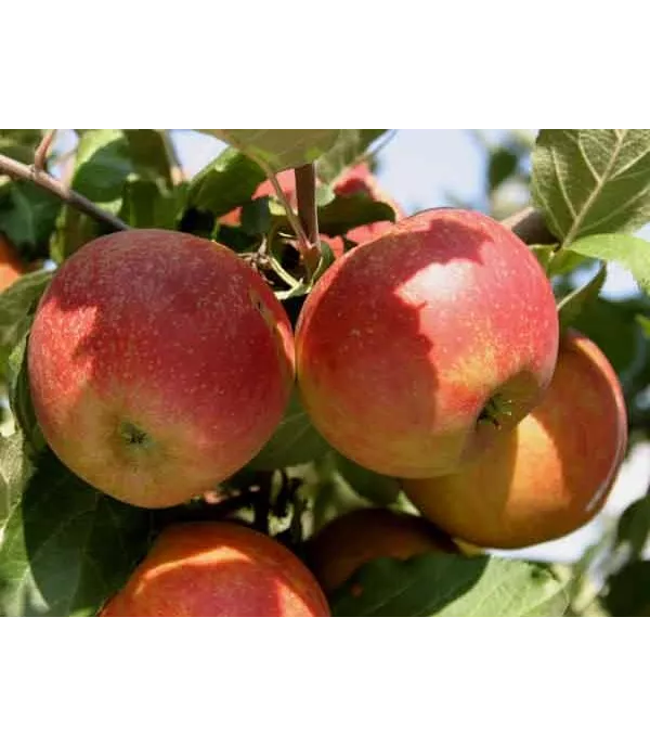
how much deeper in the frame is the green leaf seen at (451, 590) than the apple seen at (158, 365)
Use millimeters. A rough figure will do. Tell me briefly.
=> I'd say 78 millimetres.
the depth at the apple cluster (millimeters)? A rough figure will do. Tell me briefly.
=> 436 millimetres from the camera.
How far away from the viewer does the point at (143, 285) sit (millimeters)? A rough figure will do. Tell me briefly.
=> I'd say 432 millimetres.
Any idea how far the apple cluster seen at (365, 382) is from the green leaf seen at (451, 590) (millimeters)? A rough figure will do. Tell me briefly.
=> ~99 millimetres
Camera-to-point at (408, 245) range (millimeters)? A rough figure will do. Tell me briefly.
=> 449 millimetres.
